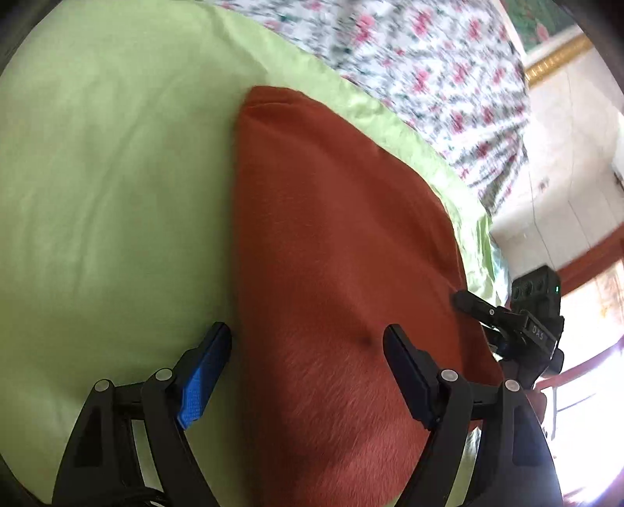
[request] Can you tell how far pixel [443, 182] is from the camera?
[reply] around 397 millimetres
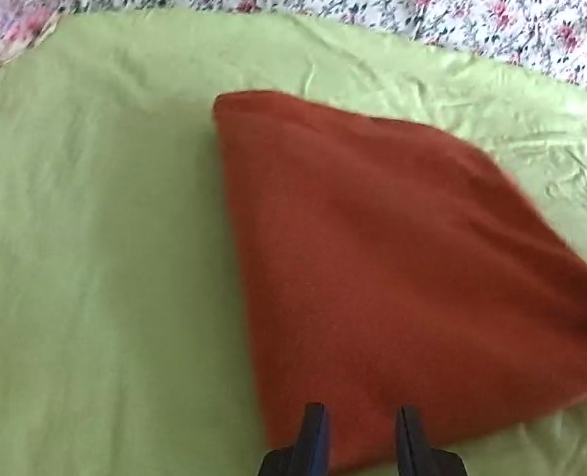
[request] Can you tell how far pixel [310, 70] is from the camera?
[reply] around 493 millimetres
